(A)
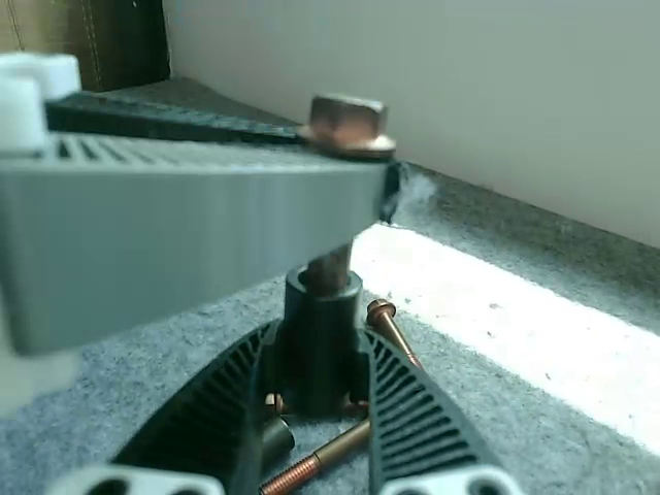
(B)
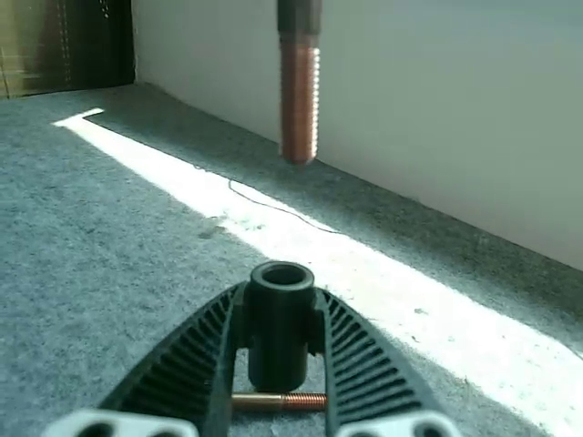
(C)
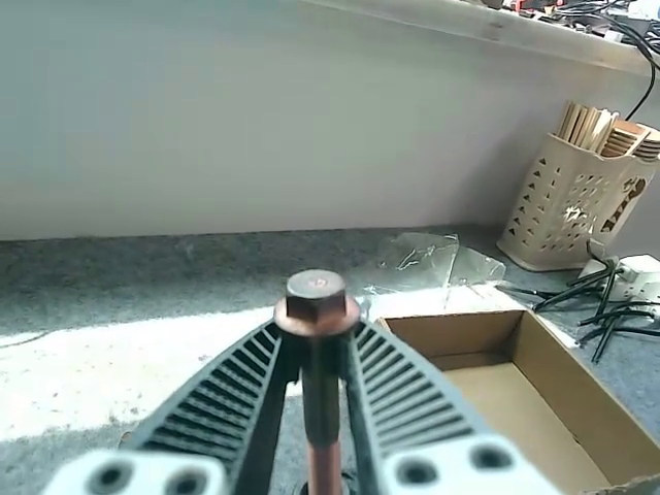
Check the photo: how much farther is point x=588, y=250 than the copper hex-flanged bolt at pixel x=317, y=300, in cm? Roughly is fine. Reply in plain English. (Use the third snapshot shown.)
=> Around 48 cm deeper.
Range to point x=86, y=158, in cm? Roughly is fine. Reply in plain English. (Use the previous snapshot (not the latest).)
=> Around 45 cm.
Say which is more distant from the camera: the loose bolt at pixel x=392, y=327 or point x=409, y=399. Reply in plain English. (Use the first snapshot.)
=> That would be the loose bolt at pixel x=392, y=327.
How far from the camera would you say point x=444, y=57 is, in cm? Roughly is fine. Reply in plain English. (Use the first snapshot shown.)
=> Estimated at 46 cm.
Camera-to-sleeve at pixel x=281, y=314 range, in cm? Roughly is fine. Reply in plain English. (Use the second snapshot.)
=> It's about 11 cm away.
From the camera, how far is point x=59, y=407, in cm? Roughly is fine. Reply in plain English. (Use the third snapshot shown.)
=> 29 cm, roughly.
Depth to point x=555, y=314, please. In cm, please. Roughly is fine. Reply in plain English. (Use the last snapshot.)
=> Roughly 50 cm.
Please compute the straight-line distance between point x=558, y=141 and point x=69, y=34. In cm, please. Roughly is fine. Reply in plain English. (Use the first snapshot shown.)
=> Straight line: 63 cm.
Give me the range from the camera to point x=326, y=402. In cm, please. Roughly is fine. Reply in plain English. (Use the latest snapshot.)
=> Point x=326, y=402 sits about 12 cm away.
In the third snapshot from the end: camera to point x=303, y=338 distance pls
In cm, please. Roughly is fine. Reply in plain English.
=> Roughly 11 cm.
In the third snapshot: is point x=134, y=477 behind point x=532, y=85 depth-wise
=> No
